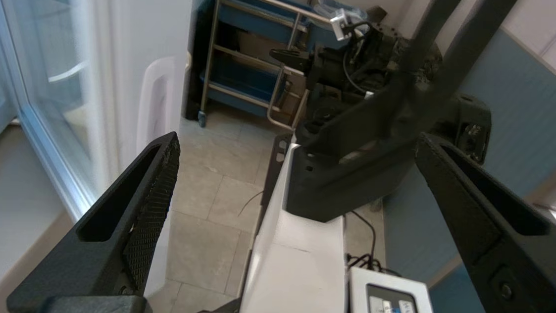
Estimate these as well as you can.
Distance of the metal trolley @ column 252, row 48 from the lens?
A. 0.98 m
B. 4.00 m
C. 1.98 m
C. 1.98 m
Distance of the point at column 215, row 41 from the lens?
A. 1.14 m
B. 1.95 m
B. 1.95 m
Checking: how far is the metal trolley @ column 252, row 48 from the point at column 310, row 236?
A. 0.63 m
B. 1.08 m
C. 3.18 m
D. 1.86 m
D. 1.86 m
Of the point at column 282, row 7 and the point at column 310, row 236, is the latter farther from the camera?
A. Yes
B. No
B. No
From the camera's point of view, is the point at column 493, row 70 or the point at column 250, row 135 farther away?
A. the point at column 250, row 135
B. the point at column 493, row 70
A. the point at column 250, row 135
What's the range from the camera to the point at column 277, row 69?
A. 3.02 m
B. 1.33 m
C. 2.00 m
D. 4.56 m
C. 2.00 m
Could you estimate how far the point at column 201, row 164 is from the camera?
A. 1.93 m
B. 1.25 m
A. 1.93 m
